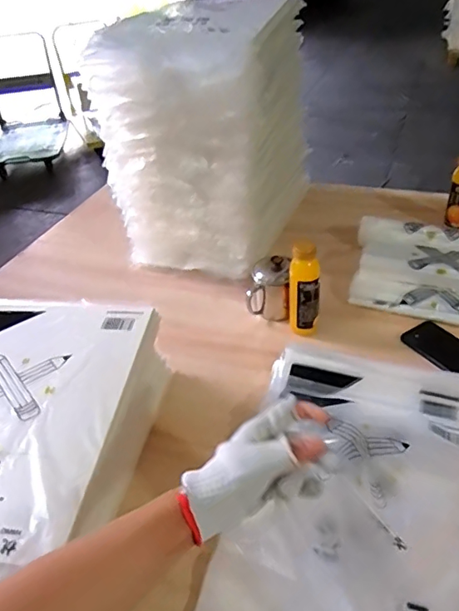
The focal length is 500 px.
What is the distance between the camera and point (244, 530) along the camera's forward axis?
49.7 cm

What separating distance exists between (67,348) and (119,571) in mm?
344

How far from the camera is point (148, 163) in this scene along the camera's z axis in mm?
878

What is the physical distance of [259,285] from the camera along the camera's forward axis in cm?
89.8

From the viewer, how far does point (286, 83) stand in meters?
0.885

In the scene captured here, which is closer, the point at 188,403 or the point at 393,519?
the point at 393,519

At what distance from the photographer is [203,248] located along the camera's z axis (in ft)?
3.295

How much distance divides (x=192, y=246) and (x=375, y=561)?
0.658 m

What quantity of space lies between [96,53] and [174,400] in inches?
21.93

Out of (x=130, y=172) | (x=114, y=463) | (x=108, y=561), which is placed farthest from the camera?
(x=130, y=172)

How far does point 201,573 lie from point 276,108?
0.735 m

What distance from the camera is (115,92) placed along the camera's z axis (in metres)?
0.787

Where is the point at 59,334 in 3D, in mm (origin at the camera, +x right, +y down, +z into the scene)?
(-232, 39, 682)

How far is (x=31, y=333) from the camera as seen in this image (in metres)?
0.689

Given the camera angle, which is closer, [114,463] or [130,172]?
[114,463]

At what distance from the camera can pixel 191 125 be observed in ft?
2.631

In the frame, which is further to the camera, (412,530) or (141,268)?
(141,268)

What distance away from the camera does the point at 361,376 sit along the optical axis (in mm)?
778

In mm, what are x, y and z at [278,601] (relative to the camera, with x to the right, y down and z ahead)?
(52, 319, 540)

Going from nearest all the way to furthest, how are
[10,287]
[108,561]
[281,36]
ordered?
[108,561] < [281,36] < [10,287]

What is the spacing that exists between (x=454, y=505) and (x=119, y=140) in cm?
74.4

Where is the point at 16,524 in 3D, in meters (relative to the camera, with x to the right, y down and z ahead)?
(-0.201, 0.206, 0.473)

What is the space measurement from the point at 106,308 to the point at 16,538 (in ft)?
1.096
